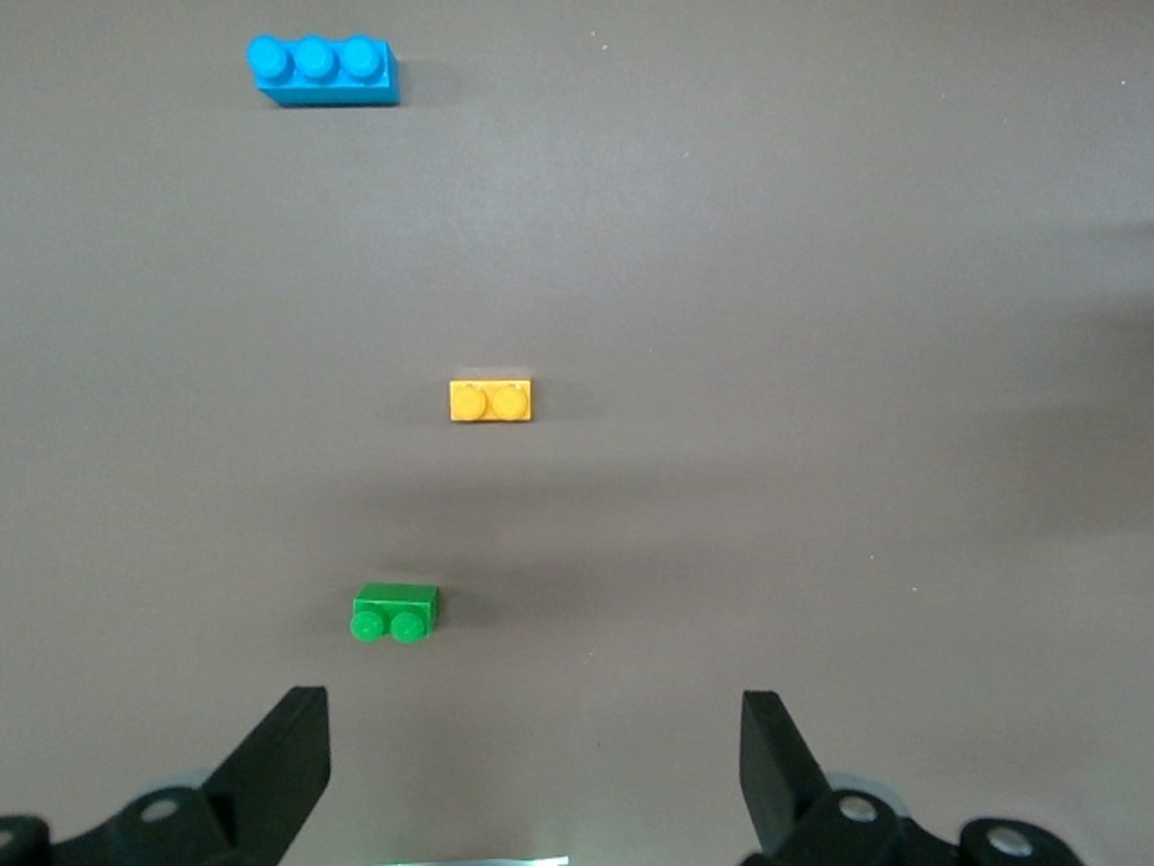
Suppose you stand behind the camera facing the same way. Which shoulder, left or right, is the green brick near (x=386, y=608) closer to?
Left.
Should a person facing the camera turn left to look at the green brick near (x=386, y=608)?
No.
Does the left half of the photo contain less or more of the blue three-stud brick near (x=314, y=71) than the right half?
More.
